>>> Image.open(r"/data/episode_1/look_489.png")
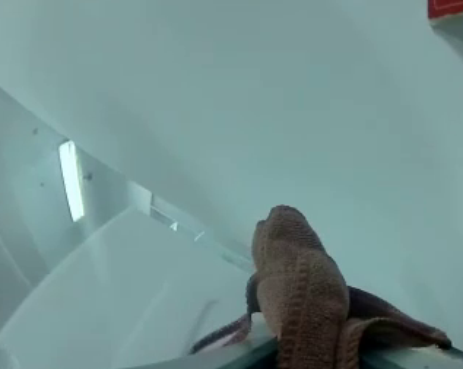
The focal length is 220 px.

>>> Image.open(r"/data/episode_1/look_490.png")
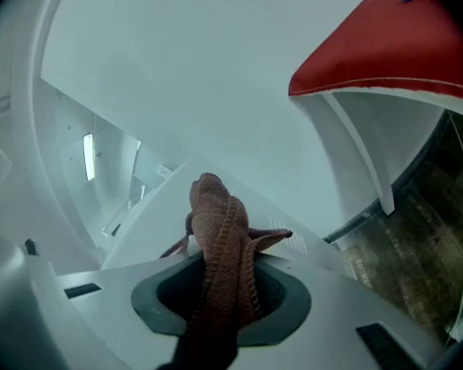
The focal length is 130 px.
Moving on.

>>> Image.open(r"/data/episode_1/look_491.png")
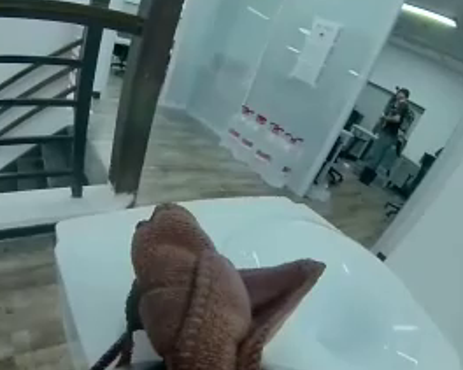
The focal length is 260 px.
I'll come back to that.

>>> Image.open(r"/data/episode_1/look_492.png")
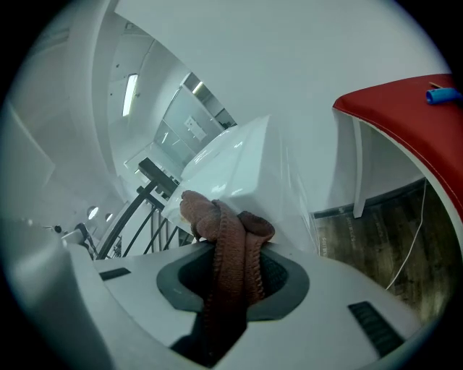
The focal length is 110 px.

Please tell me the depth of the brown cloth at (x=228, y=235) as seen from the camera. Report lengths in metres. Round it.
~0.08 metres
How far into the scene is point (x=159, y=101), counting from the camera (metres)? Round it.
~2.18 metres
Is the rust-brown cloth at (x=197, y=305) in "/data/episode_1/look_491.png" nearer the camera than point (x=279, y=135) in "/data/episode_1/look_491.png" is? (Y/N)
Y
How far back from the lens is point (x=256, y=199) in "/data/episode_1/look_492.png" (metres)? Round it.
~0.10 metres
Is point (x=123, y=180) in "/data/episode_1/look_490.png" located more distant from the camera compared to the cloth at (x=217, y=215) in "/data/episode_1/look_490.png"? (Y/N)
Y
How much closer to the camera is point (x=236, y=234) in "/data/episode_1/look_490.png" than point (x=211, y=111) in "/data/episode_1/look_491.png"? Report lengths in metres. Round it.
3.63 metres
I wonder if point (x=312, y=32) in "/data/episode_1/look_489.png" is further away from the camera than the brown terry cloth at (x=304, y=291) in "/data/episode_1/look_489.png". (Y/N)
Y
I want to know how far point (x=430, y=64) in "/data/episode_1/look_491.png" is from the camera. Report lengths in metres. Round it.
~4.33 metres
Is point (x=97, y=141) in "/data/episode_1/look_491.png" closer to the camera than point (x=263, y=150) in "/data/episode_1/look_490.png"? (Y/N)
N
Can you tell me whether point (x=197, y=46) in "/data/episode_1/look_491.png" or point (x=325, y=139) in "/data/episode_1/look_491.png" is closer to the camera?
Point (x=325, y=139) in "/data/episode_1/look_491.png"
